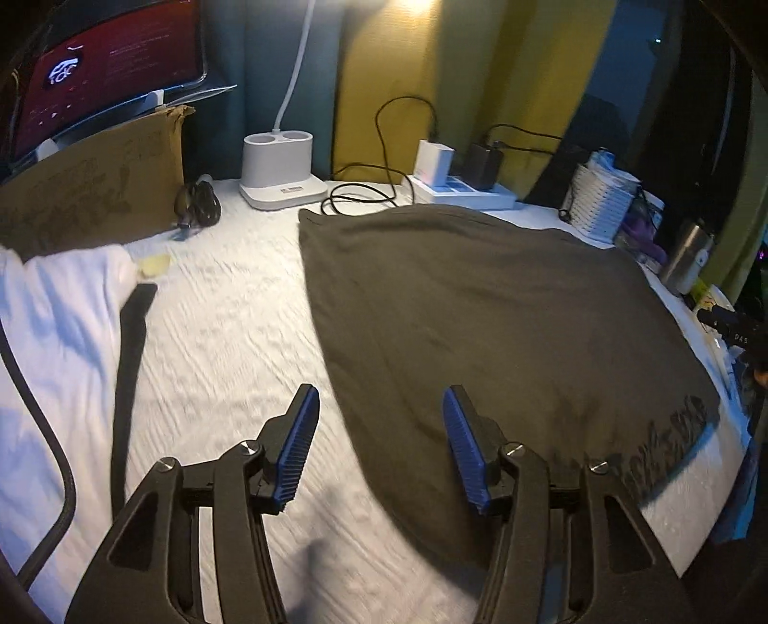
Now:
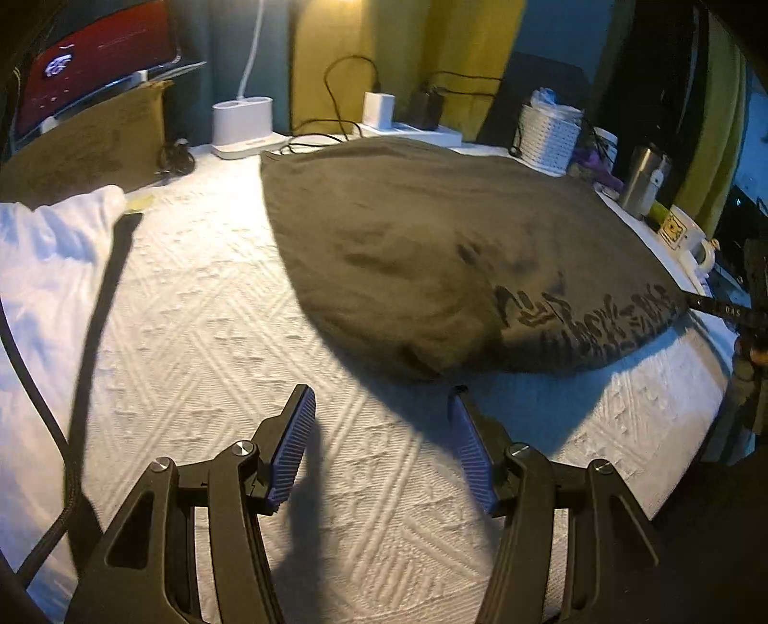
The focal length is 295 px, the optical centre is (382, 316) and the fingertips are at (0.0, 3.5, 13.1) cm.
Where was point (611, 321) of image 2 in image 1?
[650, 456]
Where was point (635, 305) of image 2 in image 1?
[672, 428]
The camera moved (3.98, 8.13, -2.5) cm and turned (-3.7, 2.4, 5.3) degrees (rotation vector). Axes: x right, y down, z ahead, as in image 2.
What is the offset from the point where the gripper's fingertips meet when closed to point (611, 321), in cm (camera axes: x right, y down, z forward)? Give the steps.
Match in image 1: (650, 456)
Lens distortion: too large to triangulate
Depth ~ 18.8 cm
Right of the camera ~ 18.8 cm
Down from the camera ~ 0.4 cm
Offset = (right, down, depth) - fingertips = (18.8, 0.4, 18.8) - (0.0, 3.5, 13.1) = (18.8, -3.1, 5.7) cm
Between the fingers? no
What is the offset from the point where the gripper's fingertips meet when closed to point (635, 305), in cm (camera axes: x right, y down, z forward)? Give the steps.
Match in image 1: (672, 428)
Lens distortion: too large to triangulate
Depth ~ 20.9 cm
Right of the camera ~ 24.8 cm
Down from the camera ~ -1.1 cm
Offset = (right, down, depth) - fingertips = (24.8, -1.1, 20.9) - (0.0, 3.5, 13.1) = (24.8, -4.6, 7.8) cm
Between the fingers? no
